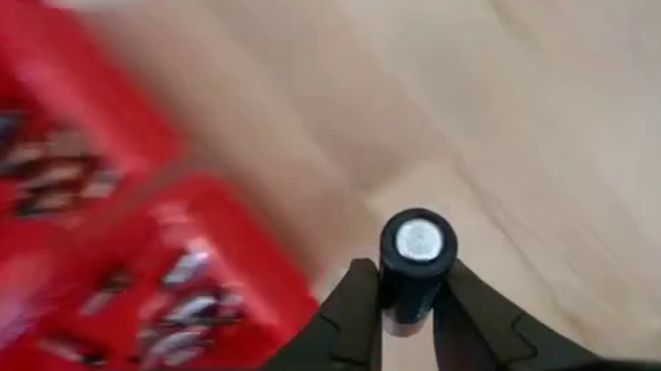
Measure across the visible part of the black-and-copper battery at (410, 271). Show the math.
Real size ~ 1.3 cm
Endpoints: (380, 270), (447, 274)
Size in the image = sqrt((447 - 380)**2 + (274 - 270)**2) = 67 px
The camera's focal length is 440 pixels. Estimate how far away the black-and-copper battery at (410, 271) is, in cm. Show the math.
Distance = focal length * real size / size in the image = 440 * 1.3 / 67 = 8.5 cm
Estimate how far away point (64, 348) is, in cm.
31.9
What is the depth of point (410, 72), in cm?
18.1
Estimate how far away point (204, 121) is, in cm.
21.7
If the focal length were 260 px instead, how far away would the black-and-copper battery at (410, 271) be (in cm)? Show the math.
Distance = focal length * real size / size in the image = 260 * 1.3 / 67 = 5.0 cm
